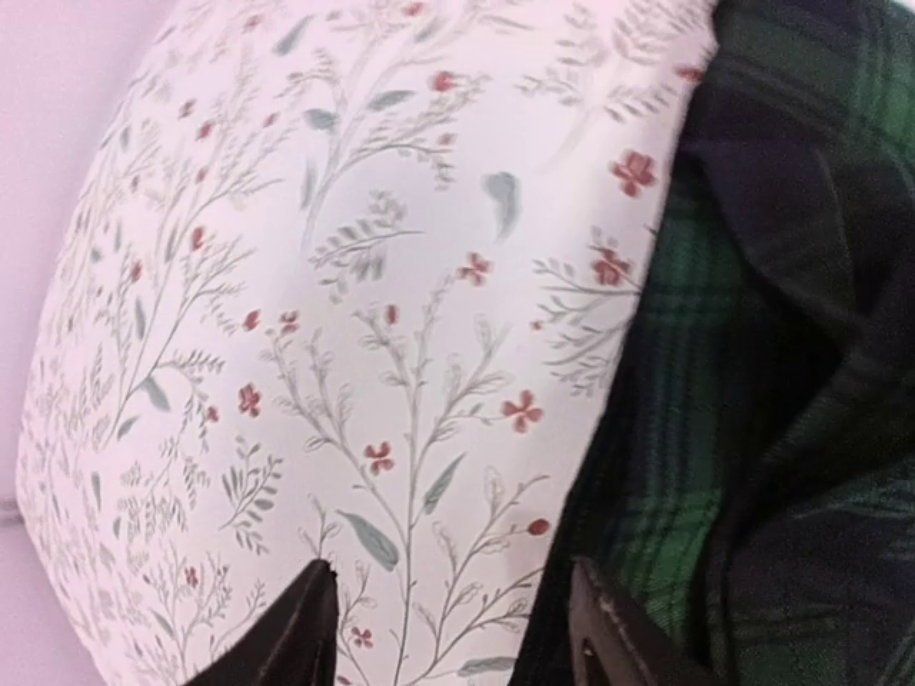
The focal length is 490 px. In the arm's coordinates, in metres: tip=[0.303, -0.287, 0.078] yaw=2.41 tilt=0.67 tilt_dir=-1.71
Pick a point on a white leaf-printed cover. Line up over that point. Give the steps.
White leaf-printed cover: at (358, 250)
Spot straight below the gripper: (542, 503)
Gap right in the picture ~ -0.078 m
Gap up in the picture ~ 0.098 m
Picture right, in the arm's axes = (cos(yaw), sin(yaw)) = (cos(2.41), sin(2.41)) = (-0.744, 0.668)
Picture up, in the arm's axes = (-sin(yaw), cos(yaw)) = (-0.668, -0.744)
Move = gap right * picture right + gap up * picture up = -0.078 * (-0.744, 0.668) + 0.098 * (-0.668, -0.744) = (-0.007, -0.125) m
New position = tip + move = (0.303, -0.287) + (-0.007, -0.125) = (0.296, -0.412) m
Length of the move = sqrt((-0.007)**2 + (-0.125)**2) = 0.125 m
Lined up before the move (within 0.02 m)? 0.125 >= 0.02, so no
